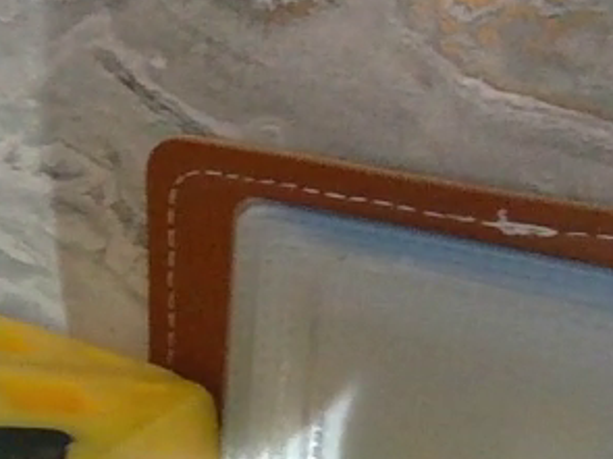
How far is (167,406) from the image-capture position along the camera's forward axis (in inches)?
3.77

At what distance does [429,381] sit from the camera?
0.097m

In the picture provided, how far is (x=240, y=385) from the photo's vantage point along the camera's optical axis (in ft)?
0.354

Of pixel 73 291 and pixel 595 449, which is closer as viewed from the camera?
pixel 595 449

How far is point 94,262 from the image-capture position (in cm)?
11.5

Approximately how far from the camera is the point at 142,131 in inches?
4.16

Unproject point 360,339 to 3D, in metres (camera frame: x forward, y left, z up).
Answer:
(0.099, -0.007, -0.014)

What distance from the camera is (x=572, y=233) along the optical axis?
0.089 m

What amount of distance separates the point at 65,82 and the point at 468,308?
60mm

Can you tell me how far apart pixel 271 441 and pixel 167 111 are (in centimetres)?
4.6

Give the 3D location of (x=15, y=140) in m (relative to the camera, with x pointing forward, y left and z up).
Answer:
(0.113, 0.041, 0.013)

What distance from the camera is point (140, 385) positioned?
0.100m

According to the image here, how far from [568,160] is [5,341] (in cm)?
7.1

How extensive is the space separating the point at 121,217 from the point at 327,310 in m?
0.032

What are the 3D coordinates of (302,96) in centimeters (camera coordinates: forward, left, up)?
(9.6, 0.1, 1.6)

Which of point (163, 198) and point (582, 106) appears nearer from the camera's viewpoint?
point (582, 106)

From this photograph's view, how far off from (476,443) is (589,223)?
0.029 m

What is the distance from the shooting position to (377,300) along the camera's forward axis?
0.097 metres

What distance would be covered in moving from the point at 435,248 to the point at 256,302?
24 millimetres

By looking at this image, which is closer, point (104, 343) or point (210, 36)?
point (210, 36)

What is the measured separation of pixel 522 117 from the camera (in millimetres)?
88
